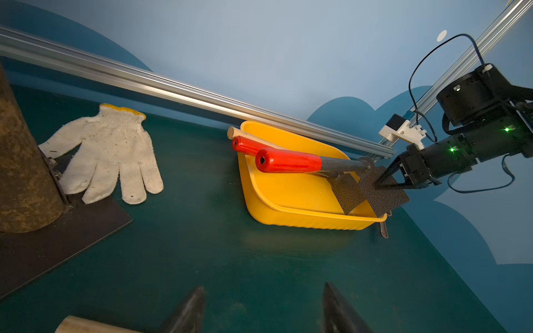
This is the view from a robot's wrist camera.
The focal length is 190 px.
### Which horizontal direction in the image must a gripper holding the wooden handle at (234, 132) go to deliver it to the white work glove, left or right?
left

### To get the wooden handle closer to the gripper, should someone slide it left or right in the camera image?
right

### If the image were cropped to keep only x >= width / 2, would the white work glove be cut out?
yes

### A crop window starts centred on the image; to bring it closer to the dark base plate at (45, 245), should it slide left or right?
left

